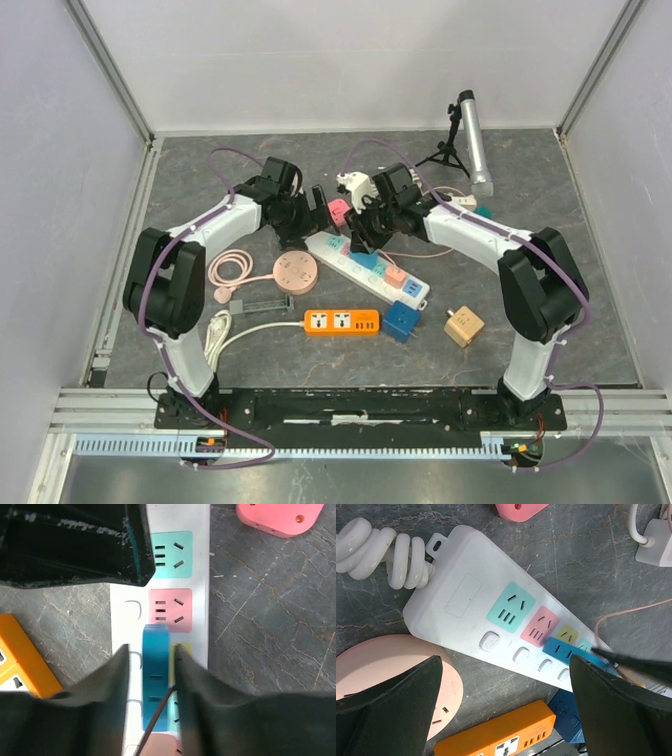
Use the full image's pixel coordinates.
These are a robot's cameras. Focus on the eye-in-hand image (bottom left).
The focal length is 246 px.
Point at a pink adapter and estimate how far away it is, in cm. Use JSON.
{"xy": [284, 504], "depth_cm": 17.6}
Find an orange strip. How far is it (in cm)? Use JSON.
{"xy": [0, 654], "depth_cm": 23.5}
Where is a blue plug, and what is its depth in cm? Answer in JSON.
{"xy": [156, 654], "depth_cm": 14.9}
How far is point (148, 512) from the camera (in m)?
0.183
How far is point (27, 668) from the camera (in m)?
0.232
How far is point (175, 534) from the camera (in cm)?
18.1
